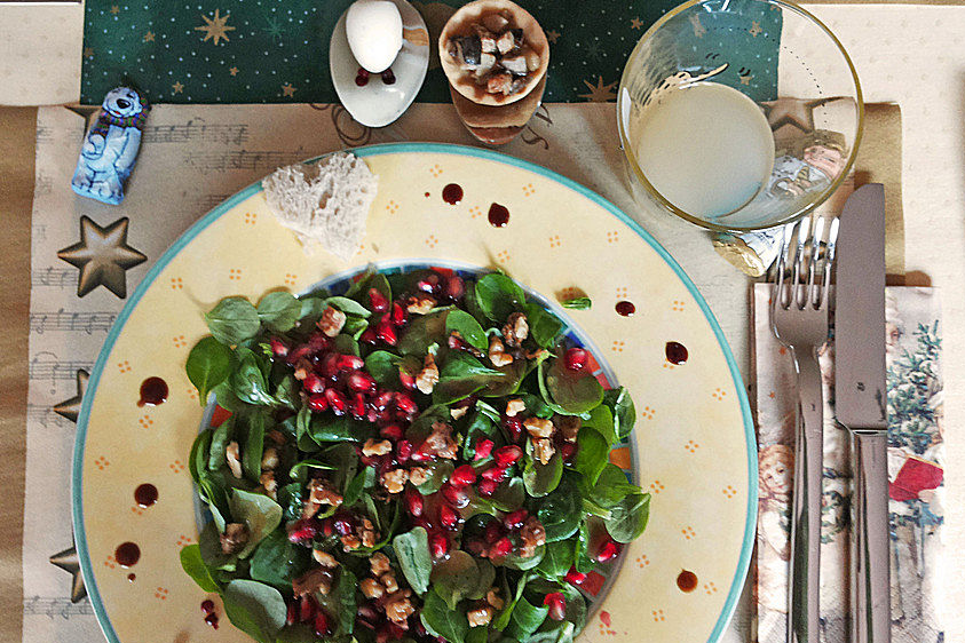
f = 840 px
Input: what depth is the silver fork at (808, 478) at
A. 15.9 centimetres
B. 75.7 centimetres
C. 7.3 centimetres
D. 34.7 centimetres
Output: D.
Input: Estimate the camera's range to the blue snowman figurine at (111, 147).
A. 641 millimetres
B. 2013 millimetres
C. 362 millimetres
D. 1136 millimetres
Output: C.
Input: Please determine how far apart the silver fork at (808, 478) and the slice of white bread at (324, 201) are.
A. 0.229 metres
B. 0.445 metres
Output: A.
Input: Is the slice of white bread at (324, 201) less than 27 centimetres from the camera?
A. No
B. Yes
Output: A.
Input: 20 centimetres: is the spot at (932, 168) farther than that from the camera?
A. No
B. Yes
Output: B.
